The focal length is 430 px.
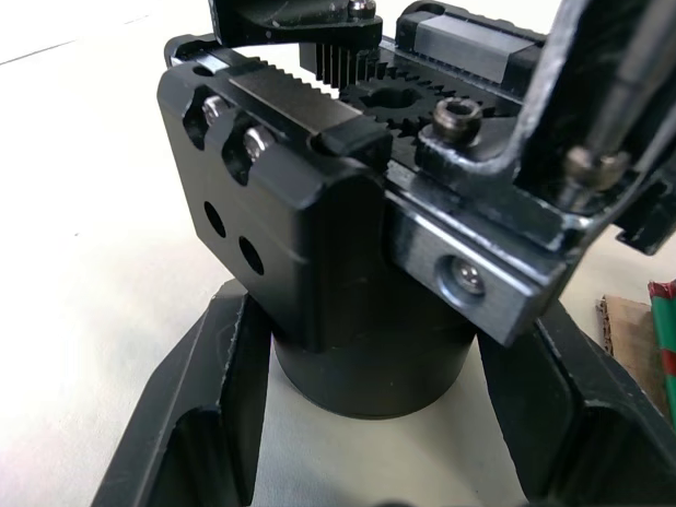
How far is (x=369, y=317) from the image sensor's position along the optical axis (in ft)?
0.20

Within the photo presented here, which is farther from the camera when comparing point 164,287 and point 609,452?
point 164,287

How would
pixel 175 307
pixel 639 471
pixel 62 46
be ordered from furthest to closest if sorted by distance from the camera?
1. pixel 62 46
2. pixel 175 307
3. pixel 639 471

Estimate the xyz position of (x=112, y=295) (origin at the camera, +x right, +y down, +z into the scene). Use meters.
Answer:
(-0.059, 0.011, 0.112)

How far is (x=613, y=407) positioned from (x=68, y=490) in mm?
94

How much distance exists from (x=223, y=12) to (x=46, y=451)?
0.09m

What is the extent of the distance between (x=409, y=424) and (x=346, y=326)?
0.05m

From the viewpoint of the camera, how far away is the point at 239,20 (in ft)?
0.23

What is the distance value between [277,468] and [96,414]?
0.04 m

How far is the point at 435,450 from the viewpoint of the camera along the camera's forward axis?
9.1cm

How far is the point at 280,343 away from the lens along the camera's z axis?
0.08 m

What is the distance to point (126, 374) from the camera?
9.7cm

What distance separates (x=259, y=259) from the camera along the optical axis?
0.206ft

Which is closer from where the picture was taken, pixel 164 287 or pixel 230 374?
pixel 230 374

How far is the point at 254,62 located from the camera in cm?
6.7

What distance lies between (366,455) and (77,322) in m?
0.08

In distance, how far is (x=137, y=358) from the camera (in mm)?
100

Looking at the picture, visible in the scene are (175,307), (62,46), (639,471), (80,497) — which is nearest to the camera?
(639,471)

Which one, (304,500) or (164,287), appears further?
(164,287)

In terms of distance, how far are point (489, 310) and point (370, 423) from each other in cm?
5.4

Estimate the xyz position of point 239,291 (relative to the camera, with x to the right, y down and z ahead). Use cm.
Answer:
(-1.7, 0.7, 7.5)

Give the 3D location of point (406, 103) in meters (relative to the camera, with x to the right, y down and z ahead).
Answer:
(0.011, -0.024, 0.068)

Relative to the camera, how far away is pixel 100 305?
10.9 cm
